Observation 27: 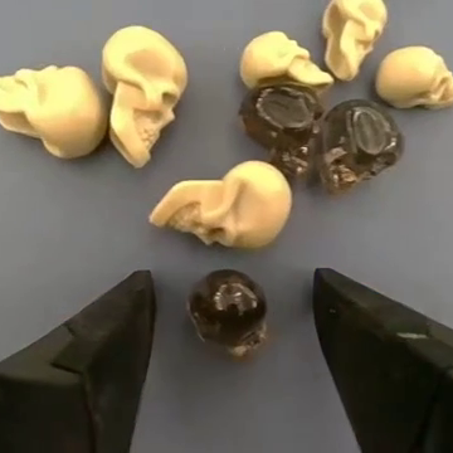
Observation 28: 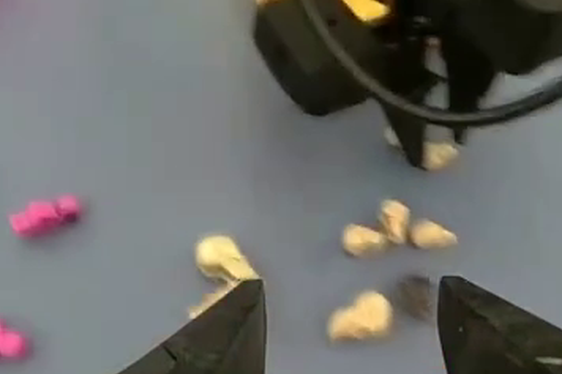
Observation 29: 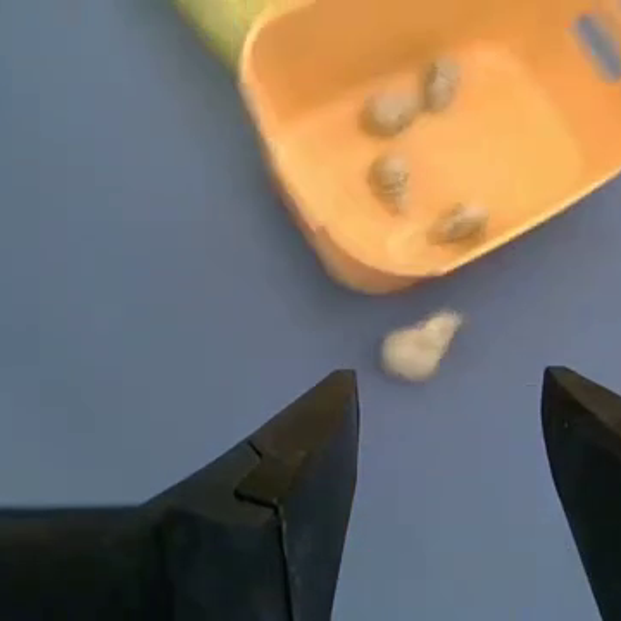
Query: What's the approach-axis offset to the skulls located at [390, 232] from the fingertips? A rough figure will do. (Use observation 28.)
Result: Around 18 cm to go.
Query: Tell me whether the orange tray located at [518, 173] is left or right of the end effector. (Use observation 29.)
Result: For the orange tray located at [518, 173], it's right.
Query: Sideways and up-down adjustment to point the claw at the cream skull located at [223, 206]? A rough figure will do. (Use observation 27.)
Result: Adjust 0 cm to the left and 3 cm up.
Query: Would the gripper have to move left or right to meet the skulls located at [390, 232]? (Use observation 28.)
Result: right
